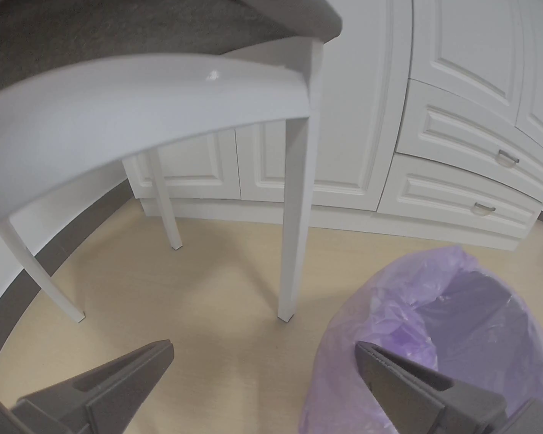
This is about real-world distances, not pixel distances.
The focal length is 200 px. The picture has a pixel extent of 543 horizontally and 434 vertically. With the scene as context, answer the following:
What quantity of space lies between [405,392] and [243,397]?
0.303 metres

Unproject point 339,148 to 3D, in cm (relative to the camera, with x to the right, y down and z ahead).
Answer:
(16.7, -17.3, 47.5)

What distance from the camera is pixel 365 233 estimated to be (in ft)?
1.975

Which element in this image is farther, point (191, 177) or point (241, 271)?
point (191, 177)

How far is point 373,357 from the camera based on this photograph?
0.067 m

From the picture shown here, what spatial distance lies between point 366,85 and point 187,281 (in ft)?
2.014

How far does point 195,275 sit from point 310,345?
30.9 centimetres

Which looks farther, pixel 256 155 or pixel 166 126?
pixel 256 155

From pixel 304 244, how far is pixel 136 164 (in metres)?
0.593

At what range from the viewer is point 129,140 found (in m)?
0.059

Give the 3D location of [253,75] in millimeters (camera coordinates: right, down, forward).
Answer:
(-9, -78, 98)

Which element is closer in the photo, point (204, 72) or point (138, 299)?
point (204, 72)

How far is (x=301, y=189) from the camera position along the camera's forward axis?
20.4 cm

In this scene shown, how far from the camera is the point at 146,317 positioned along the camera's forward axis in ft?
1.109

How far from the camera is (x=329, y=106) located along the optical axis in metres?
0.426

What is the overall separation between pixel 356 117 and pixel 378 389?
0.504 meters

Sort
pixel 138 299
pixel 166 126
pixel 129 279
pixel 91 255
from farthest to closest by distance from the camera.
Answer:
pixel 91 255
pixel 129 279
pixel 138 299
pixel 166 126

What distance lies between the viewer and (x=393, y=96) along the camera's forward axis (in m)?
0.384

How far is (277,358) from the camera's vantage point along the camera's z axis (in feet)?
0.947

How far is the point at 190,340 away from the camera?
308 mm

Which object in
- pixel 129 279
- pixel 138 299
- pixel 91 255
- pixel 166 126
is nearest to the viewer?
pixel 166 126

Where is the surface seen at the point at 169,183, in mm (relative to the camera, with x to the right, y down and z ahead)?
(-318, -112, 583)

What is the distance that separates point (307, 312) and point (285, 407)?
18.8 cm
